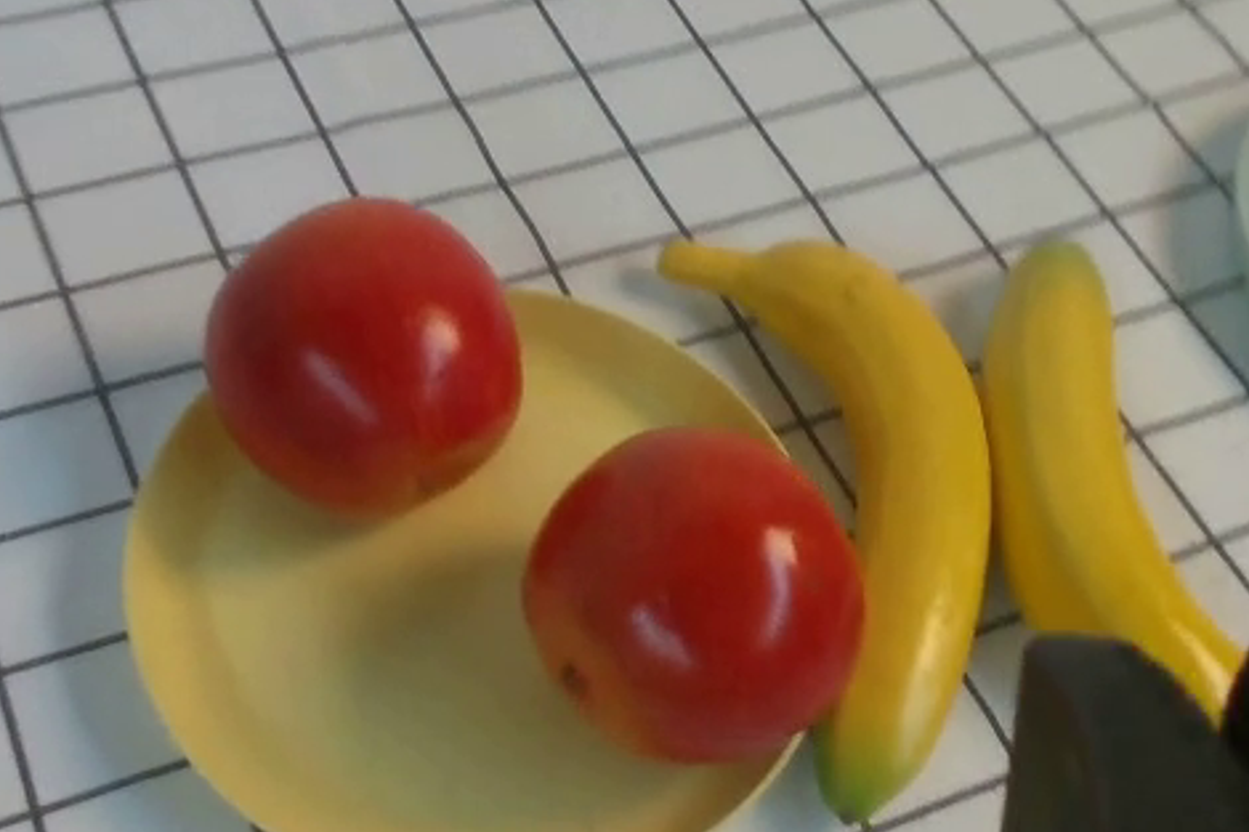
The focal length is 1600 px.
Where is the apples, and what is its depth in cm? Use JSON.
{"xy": [362, 349], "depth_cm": 39.0}
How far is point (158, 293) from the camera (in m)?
0.50
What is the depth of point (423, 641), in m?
0.43
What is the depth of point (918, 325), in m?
0.47
